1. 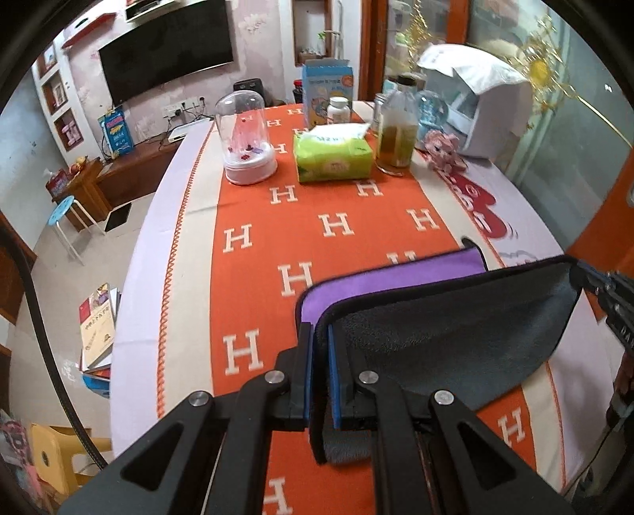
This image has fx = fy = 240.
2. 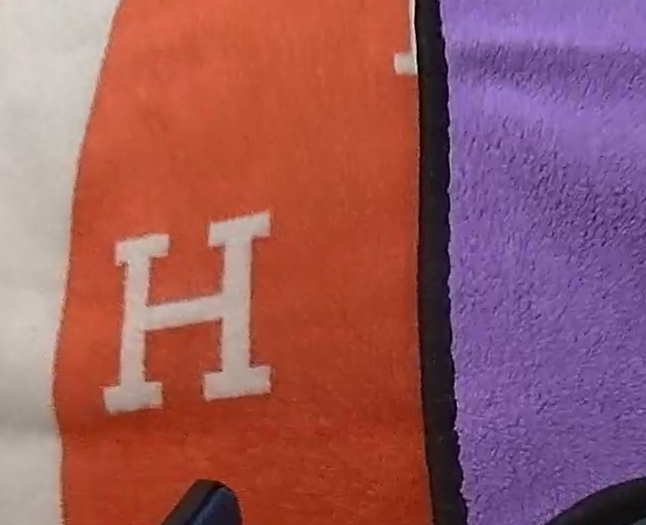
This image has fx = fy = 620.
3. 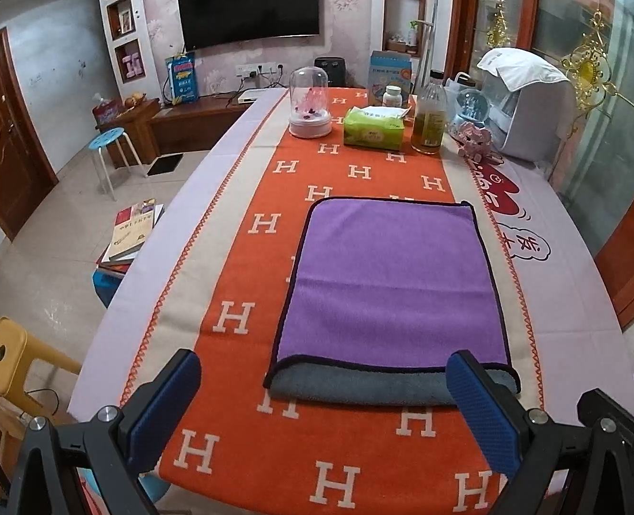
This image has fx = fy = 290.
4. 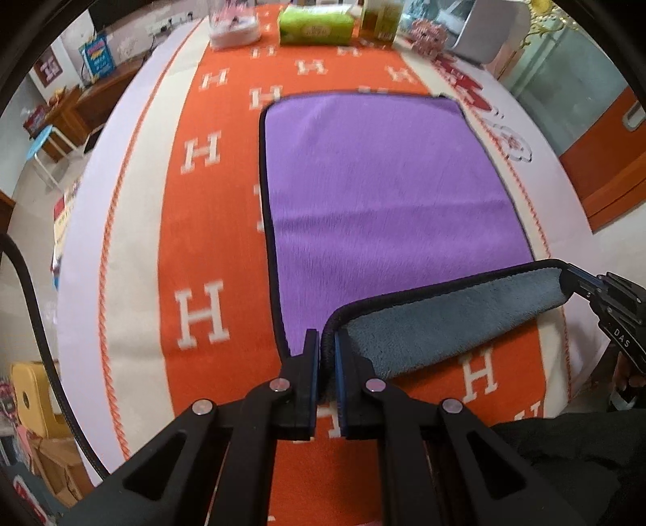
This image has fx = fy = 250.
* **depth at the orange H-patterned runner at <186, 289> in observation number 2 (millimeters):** 158
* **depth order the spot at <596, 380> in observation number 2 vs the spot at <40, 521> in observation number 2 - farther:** spot at <40, 521> in observation number 2
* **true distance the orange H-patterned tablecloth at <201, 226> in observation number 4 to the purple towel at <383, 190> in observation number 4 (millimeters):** 170
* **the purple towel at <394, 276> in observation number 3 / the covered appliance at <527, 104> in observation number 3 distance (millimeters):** 592
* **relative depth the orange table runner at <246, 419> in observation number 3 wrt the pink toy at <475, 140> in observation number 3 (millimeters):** -314
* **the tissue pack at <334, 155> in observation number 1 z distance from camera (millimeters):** 384
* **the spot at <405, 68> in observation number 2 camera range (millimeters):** 165
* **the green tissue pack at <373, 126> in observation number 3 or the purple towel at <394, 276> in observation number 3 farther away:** green tissue pack
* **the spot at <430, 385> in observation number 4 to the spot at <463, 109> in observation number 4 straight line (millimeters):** 403
